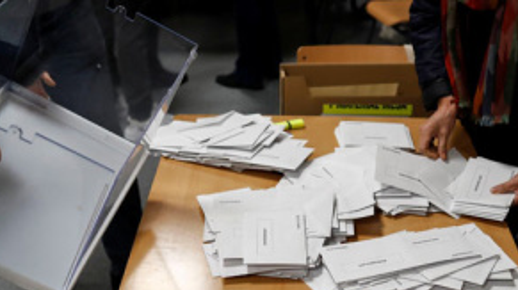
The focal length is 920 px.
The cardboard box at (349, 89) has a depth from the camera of 7.7 feet.
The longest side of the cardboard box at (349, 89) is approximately 1.2 feet.
